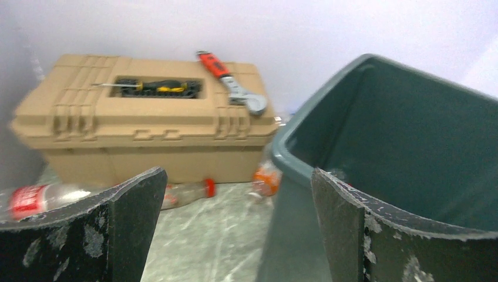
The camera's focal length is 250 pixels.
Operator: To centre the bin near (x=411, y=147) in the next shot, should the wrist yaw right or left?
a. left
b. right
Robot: b
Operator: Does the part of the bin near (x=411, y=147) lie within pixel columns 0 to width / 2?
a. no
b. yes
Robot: a
